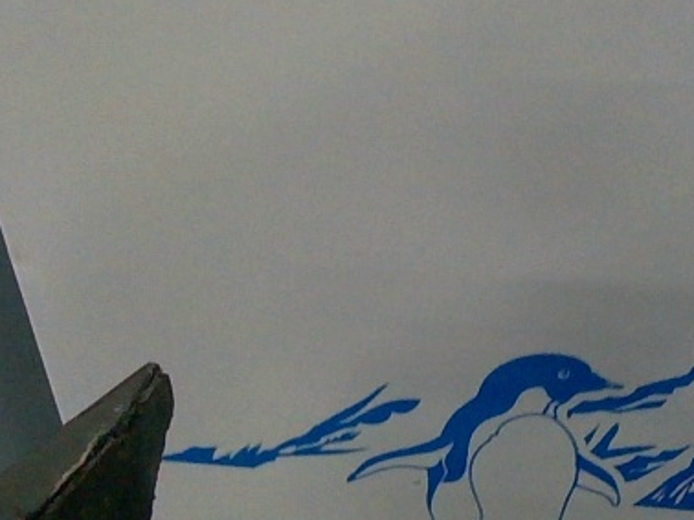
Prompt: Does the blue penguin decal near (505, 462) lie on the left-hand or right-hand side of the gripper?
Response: Right

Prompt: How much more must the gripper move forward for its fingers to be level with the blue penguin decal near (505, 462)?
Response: Approx. 12.1cm

